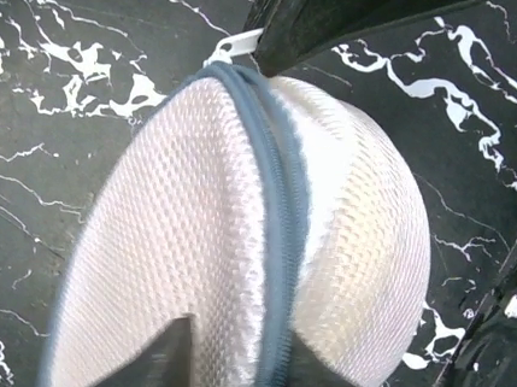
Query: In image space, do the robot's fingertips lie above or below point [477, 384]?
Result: above
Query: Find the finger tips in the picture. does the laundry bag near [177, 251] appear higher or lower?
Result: higher
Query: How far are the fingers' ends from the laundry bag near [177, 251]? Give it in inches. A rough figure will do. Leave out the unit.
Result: 1
